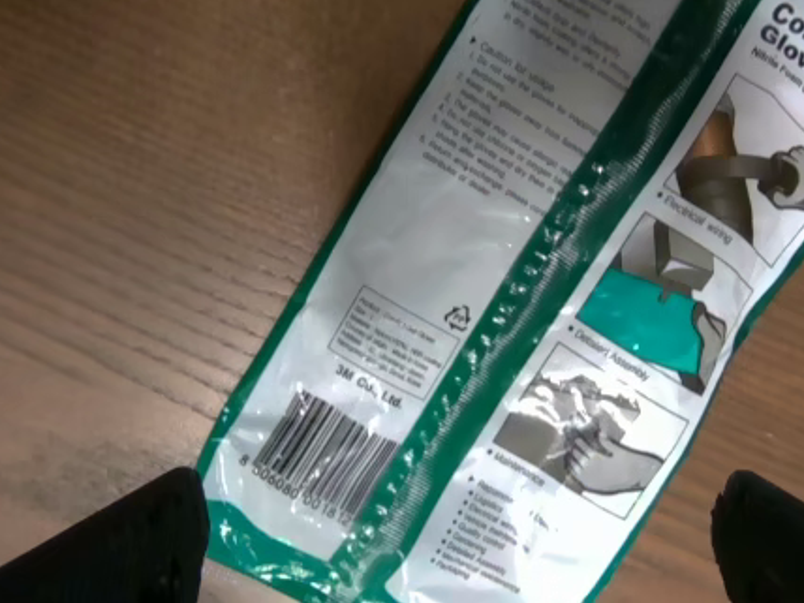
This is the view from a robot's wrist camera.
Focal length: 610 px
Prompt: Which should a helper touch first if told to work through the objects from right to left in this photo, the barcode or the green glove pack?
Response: the green glove pack

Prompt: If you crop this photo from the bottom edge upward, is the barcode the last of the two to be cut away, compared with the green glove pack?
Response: no

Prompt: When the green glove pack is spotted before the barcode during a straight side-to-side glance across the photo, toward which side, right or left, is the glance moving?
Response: left

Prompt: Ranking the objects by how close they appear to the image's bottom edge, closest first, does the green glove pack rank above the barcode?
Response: no

